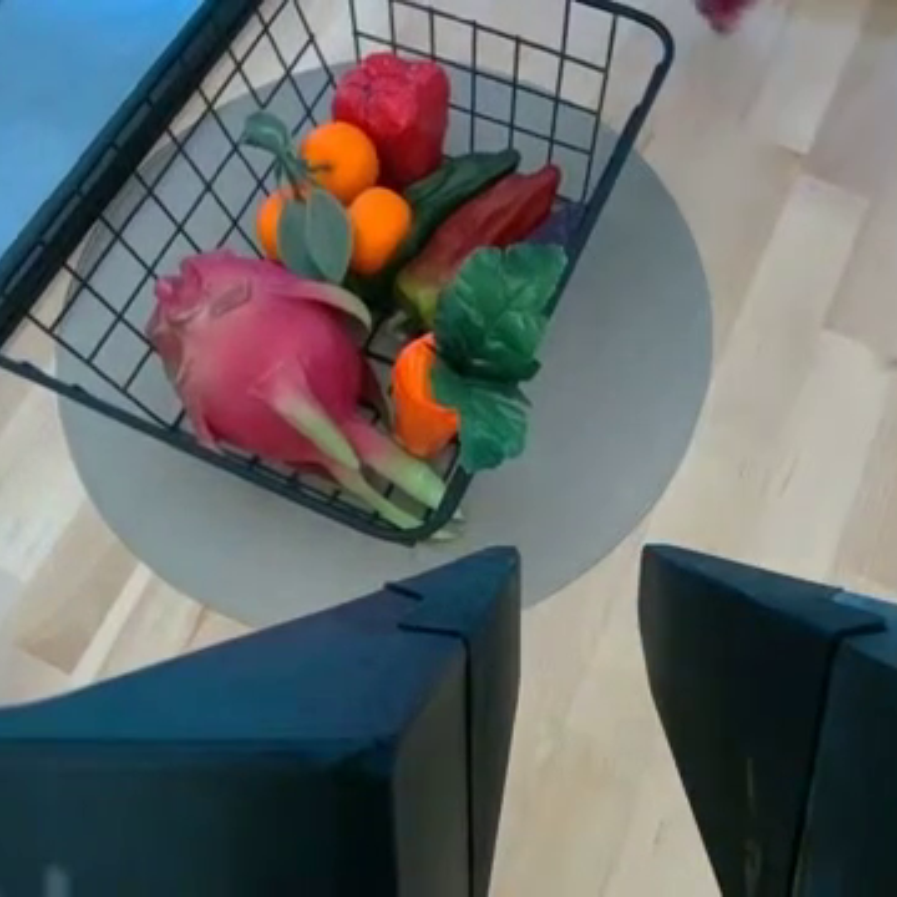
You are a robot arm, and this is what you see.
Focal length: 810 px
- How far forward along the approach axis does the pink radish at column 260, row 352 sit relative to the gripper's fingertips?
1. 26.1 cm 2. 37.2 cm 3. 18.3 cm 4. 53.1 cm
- 1
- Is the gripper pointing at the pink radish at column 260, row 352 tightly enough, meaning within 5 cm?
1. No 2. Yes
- 1
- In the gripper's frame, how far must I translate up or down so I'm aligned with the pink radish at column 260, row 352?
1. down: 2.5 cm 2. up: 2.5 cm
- 1
